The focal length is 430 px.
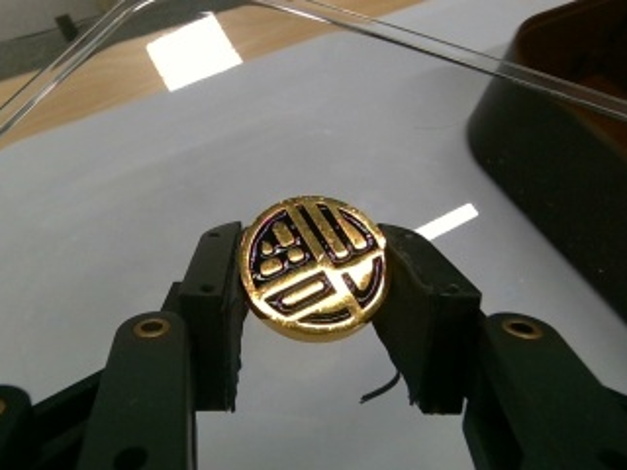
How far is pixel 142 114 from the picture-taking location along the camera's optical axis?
0.855 ft

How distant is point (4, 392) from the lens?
0.06m

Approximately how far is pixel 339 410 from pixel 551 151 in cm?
15.9

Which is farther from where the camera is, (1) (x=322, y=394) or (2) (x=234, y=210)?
(2) (x=234, y=210)

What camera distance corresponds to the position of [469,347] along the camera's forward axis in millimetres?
78

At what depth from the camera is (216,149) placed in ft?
0.82

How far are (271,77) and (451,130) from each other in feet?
0.40

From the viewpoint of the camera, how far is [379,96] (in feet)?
0.94

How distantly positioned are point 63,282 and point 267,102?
0.533 ft

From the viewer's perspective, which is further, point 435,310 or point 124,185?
point 124,185

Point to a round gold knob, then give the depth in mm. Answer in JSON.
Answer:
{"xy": [312, 281], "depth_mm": 90}

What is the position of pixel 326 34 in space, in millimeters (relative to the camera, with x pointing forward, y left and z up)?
(315, -9, 148)

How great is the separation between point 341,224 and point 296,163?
0.524ft

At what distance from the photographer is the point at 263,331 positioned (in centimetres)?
19.9

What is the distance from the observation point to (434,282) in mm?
79

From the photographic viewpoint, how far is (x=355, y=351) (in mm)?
199

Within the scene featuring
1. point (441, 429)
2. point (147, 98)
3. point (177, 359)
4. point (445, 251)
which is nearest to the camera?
point (177, 359)

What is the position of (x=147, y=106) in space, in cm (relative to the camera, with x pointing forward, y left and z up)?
(26.4, 10.7, 8.3)
